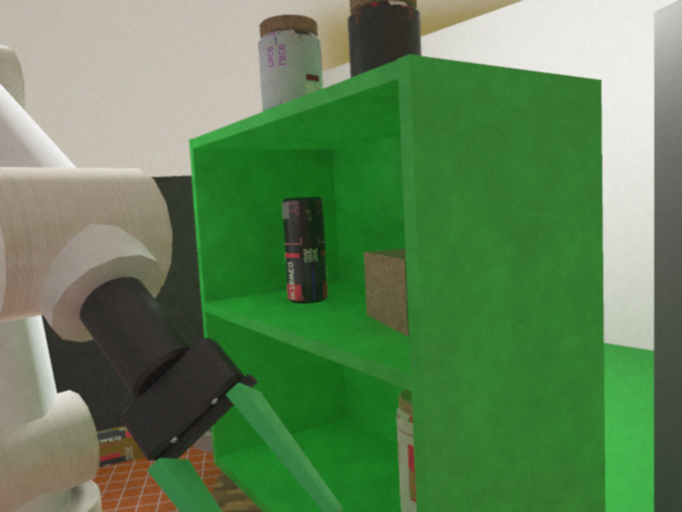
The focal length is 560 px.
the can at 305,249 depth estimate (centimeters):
69.5
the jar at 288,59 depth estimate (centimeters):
55.4
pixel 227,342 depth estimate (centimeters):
77.5
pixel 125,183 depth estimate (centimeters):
42.8
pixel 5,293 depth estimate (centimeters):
36.1
